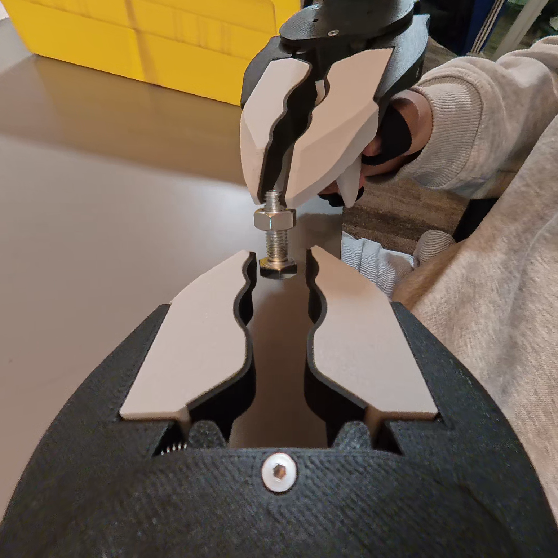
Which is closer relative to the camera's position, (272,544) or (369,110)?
(272,544)

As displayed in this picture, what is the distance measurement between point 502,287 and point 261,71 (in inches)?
8.49

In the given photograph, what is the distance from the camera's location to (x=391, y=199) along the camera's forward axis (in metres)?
1.491

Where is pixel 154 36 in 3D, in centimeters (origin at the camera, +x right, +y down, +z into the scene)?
(-12.3, -24.3, 28.7)

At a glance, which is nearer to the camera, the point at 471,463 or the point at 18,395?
the point at 471,463

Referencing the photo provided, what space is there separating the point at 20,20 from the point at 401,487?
48.0 centimetres

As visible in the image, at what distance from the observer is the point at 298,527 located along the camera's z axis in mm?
44

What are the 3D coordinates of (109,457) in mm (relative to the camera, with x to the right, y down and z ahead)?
(-32, 34, 57)

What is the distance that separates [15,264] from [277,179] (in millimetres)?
178

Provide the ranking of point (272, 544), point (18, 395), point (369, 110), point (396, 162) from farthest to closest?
point (396, 162)
point (18, 395)
point (369, 110)
point (272, 544)

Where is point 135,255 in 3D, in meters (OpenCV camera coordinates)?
(-0.101, -0.017, 0.207)

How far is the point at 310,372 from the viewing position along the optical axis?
7.3 centimetres

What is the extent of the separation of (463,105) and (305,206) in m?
0.148

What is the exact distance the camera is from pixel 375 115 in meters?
0.120

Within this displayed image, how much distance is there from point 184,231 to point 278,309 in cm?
9.6

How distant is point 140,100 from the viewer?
316 millimetres

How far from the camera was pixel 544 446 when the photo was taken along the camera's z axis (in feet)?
0.449

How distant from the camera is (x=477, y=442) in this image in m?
0.058

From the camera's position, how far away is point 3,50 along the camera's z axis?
32.6 cm

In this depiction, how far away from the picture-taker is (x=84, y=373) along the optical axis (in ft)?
0.526

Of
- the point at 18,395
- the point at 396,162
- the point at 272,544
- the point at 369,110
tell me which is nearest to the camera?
the point at 272,544
